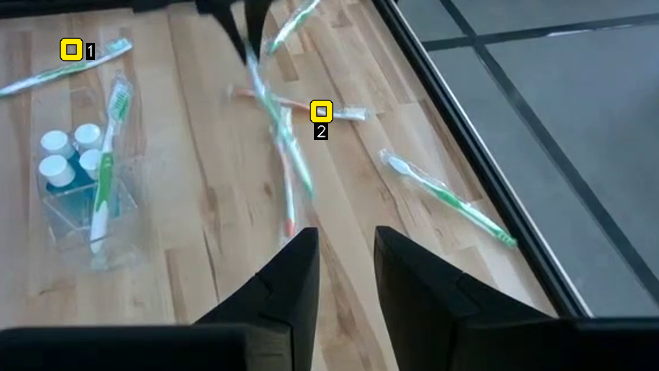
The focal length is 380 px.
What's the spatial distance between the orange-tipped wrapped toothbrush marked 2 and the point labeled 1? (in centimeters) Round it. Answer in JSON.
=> {"value_cm": 36}
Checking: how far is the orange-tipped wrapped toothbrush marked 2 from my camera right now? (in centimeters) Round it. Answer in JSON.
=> {"value_cm": 52}
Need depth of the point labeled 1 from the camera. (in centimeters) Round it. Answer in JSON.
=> {"value_cm": 51}
